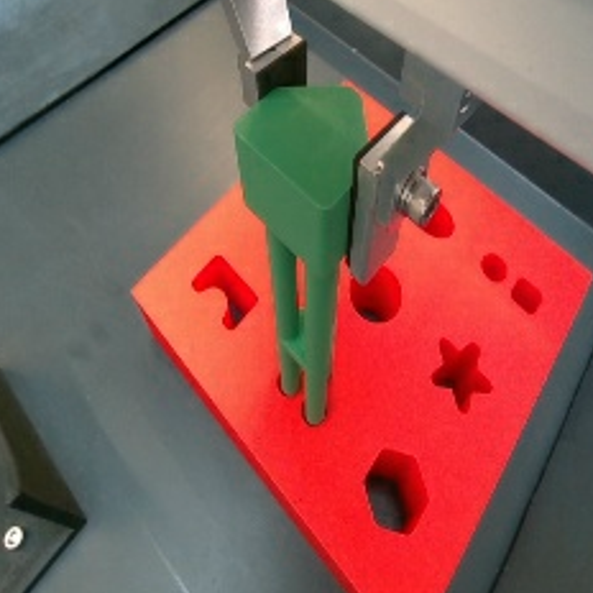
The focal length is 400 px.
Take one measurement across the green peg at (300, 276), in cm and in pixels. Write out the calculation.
Physical size: about 13.6 cm
Edge pixels: (300, 88), (300, 384)
Size in the image = 384 - 88 = 296 px
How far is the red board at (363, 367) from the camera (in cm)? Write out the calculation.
Physical size: about 23.3 cm
Edge pixels: (261, 471), (517, 214)
Size in the image = sqrt((517 - 261)^2 + (471 - 214)^2) = 363 px
Depth = focal length * physical size / size in the image = 400 * 23.3 / 363 = 25.7 cm
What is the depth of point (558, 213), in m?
0.37
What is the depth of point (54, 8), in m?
0.40
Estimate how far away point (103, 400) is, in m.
0.29
